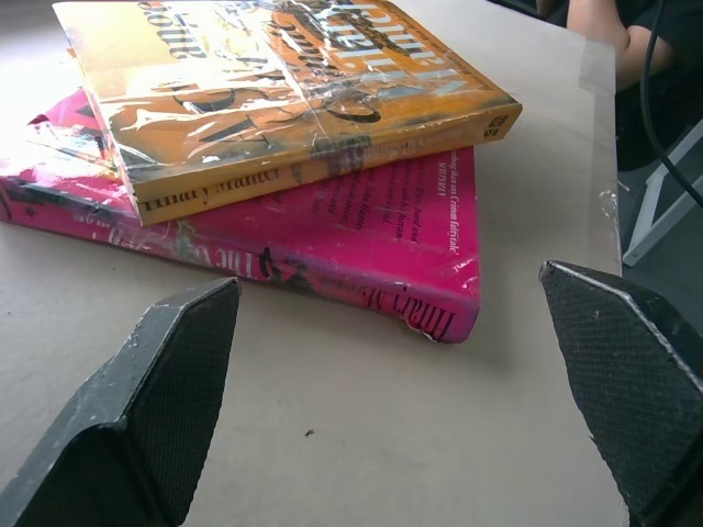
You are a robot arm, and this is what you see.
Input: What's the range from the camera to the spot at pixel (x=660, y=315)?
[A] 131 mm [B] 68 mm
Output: [B]
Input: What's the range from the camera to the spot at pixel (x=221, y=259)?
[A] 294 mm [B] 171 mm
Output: [B]
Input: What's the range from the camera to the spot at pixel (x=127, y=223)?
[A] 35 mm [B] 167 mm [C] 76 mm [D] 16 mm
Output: [B]
